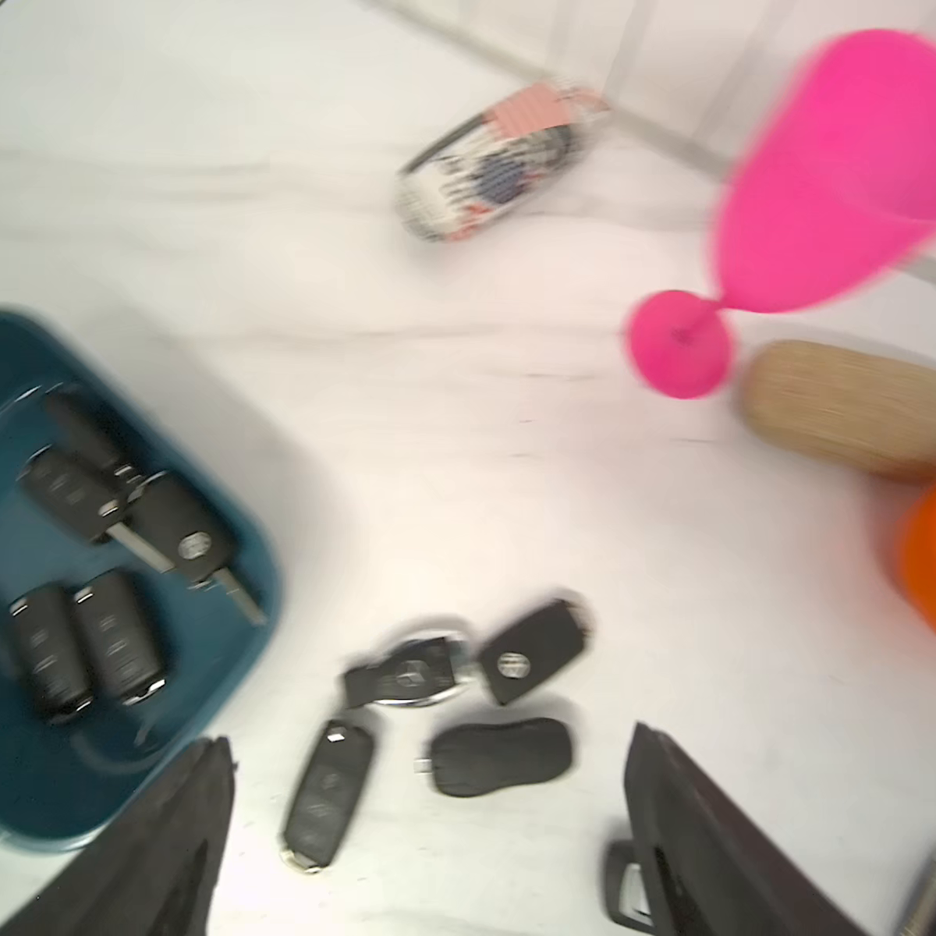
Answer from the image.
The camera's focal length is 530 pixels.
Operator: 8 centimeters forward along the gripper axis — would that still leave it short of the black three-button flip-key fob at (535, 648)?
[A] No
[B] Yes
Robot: B
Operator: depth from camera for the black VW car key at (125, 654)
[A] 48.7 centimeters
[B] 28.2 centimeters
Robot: B
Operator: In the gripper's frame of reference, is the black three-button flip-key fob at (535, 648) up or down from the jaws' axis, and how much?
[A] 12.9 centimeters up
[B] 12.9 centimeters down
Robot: B
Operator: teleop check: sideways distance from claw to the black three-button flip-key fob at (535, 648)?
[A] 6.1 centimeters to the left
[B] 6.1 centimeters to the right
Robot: B
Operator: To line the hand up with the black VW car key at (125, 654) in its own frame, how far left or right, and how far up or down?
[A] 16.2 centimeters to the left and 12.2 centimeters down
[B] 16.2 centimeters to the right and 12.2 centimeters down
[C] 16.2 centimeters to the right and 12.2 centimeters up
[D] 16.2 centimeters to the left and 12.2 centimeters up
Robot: A
